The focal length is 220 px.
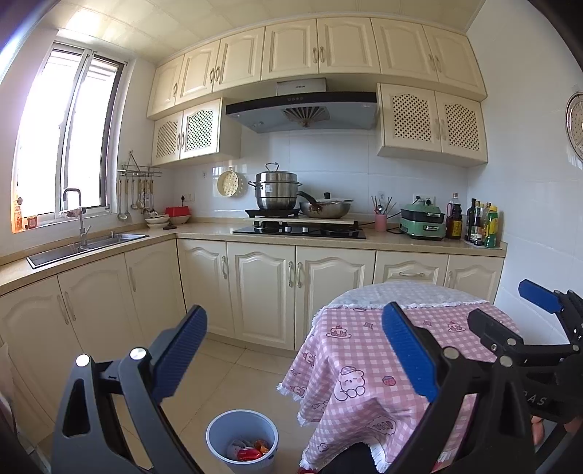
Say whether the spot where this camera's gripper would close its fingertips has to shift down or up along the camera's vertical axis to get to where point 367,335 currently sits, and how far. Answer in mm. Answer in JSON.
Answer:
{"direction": "down", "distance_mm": 167}

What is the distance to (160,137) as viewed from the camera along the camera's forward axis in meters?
1.543

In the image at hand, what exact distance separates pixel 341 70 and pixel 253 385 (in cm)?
189.1

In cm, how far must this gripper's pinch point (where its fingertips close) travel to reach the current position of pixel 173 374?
7.9

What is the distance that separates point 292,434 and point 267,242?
3.212 ft

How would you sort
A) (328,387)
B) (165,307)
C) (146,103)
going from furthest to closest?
(146,103), (165,307), (328,387)

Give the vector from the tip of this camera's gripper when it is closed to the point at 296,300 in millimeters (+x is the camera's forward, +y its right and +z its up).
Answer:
(1080, 18, -279)

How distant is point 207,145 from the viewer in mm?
1451

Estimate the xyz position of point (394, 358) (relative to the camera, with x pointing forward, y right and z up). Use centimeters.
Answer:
(35.9, 19.4, -21.9)

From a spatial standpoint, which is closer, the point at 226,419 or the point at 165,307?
the point at 226,419

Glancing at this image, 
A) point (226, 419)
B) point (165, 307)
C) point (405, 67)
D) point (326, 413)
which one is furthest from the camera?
point (165, 307)

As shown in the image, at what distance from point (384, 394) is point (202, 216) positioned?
1977mm

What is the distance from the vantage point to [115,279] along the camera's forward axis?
2.852 feet

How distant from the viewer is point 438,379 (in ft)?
0.209

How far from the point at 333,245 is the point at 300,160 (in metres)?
0.840

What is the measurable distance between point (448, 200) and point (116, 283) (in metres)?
2.208

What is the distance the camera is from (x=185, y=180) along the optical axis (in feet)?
6.229

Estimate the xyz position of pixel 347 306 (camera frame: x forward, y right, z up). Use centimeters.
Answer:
(58.4, 14.6, -17.1)

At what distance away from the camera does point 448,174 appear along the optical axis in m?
1.353

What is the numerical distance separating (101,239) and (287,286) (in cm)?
130.2

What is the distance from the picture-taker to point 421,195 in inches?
56.62

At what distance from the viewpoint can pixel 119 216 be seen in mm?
1332

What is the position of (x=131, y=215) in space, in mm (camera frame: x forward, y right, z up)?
(1466, -1315, 231)

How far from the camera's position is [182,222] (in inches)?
71.23

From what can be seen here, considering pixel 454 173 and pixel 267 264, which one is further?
pixel 454 173

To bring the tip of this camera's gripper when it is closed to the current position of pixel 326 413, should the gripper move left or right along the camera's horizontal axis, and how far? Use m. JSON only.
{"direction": "right", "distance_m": 0.067}
